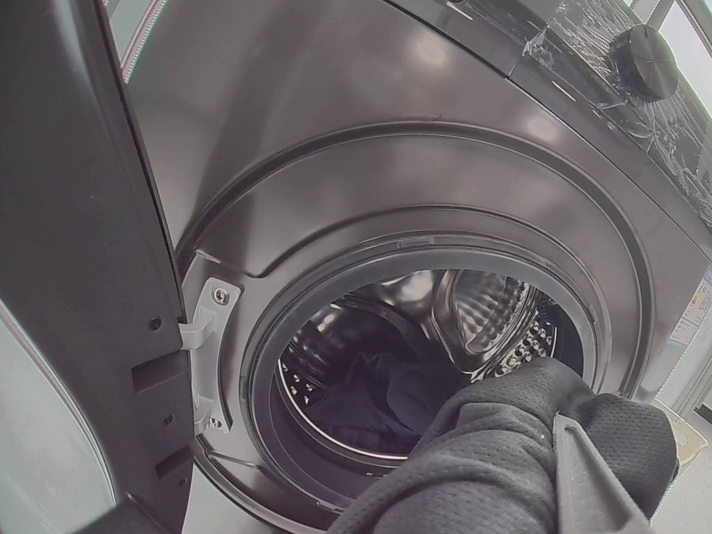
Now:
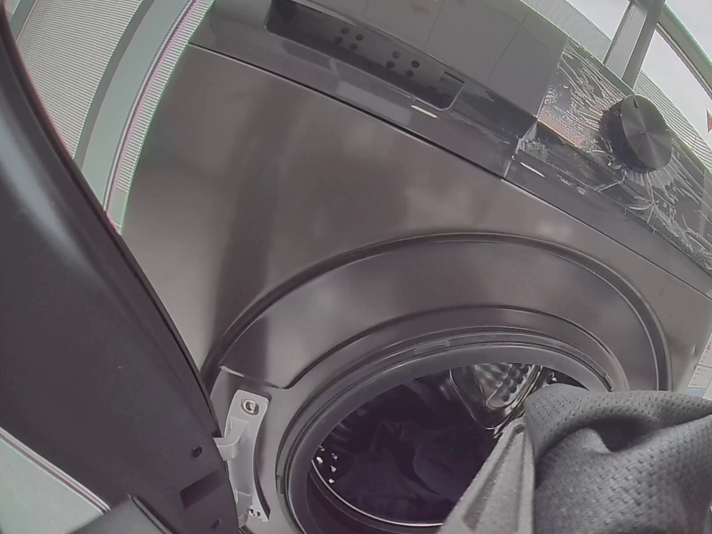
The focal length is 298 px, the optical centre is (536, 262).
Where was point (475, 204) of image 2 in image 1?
[477, 99]
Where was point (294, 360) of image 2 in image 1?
[272, 246]
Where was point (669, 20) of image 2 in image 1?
out of view
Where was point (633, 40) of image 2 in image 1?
[651, 7]
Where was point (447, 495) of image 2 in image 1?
[418, 431]
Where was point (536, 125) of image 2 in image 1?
[545, 31]
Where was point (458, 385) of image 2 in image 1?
[440, 325]
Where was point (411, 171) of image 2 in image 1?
[417, 57]
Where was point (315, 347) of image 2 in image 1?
[296, 232]
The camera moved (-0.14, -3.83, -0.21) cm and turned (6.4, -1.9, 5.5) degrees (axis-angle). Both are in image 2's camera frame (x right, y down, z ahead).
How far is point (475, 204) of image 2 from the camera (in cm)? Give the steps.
In image 1: (477, 99)
Lens distortion: too large to triangulate
Depth ≈ 16.9 cm
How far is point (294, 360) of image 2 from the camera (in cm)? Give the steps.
In image 1: (272, 246)
Lens distortion: too large to triangulate
Depth ≈ 14.2 cm
